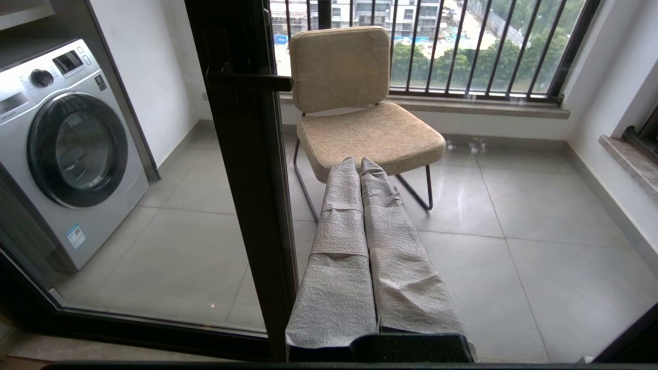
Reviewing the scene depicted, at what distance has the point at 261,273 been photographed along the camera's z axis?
78.1 cm

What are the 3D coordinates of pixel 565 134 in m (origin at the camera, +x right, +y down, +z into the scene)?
(1.489, -0.371, 2.075)

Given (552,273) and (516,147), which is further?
(516,147)

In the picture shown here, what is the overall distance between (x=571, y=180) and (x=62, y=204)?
2.464m

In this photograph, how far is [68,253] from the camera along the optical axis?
4.456 ft

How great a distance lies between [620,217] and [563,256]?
0.421m

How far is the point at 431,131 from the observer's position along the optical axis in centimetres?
155.7

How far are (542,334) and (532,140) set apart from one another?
4.388 ft

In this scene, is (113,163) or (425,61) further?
(425,61)

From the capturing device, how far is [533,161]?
2004 mm

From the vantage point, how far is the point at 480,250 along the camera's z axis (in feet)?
5.032

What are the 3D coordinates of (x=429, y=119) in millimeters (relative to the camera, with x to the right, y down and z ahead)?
(640, -464, 2104)

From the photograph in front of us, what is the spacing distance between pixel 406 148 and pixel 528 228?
2.454 ft

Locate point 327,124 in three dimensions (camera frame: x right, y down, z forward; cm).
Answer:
(-0.2, -34.6, 167.0)

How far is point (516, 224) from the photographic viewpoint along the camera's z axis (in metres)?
1.646

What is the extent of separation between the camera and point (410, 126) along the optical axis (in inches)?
63.44

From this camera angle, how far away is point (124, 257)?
1525 millimetres

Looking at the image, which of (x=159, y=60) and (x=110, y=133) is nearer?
(x=110, y=133)

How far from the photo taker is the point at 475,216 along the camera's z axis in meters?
1.690

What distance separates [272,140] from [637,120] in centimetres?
199.5

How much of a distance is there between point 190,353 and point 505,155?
1960mm
